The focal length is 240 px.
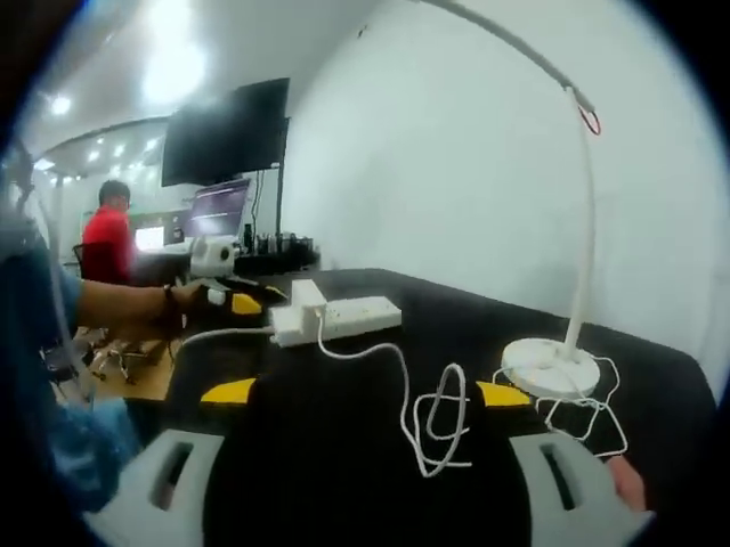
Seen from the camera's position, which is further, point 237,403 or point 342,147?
point 342,147

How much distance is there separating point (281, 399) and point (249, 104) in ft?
3.039

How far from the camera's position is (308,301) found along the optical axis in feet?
0.895

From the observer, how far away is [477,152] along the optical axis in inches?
23.04

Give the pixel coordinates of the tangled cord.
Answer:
(439, 416)

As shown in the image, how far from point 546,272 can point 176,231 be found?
267.3 centimetres

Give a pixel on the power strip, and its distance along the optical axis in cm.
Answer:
(342, 319), 34.0 cm

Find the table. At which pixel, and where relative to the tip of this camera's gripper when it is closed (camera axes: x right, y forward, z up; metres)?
(342, 456), offset (-0.029, 0.007, -0.072)

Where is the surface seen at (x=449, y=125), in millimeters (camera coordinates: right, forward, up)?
(273, 646, 499)

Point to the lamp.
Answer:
[586,228]

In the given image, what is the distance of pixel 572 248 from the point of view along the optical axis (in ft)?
1.316

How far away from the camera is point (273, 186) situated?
8.387ft

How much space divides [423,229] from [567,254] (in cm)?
49.0

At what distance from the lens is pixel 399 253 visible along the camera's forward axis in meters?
0.919

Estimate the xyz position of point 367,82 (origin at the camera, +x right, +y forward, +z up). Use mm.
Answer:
(3, 1006, 1073)

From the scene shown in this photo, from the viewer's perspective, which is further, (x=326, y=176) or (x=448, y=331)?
(x=326, y=176)

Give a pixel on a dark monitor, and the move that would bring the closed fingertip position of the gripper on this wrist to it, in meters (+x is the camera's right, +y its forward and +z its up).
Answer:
[222, 143], offset (-0.543, 0.541, 0.551)

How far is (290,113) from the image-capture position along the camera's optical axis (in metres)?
2.357

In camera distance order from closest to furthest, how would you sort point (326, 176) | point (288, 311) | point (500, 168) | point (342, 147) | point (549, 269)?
point (288, 311) → point (549, 269) → point (500, 168) → point (342, 147) → point (326, 176)

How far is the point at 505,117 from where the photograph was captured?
0.481 m

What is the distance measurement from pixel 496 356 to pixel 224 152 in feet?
3.226

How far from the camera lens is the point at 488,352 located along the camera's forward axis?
292mm
